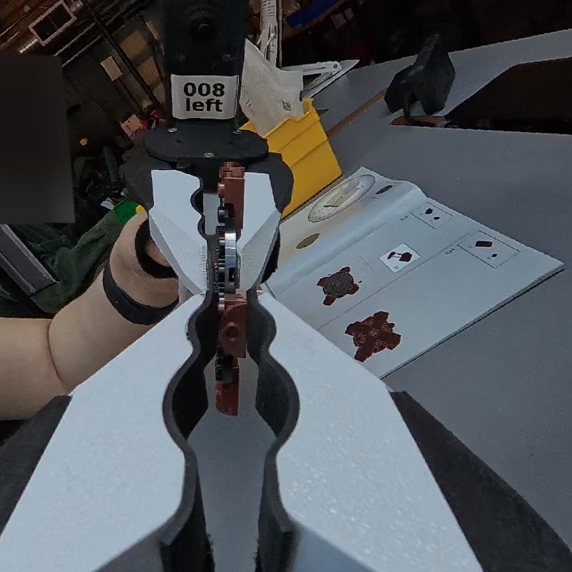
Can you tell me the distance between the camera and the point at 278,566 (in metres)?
0.073

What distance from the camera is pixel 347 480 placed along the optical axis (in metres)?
0.076

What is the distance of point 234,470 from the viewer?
1.065ft

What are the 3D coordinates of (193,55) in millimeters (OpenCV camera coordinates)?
(-53, -122, 290)

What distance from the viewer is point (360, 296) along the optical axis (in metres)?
0.417

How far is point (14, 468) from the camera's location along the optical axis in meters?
0.073

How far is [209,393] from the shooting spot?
424 millimetres

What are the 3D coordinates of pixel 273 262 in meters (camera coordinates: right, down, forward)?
(-0.009, -0.010, 0.291)

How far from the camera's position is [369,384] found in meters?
0.098

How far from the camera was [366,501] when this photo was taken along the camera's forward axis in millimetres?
73

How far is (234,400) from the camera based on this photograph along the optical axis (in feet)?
0.577
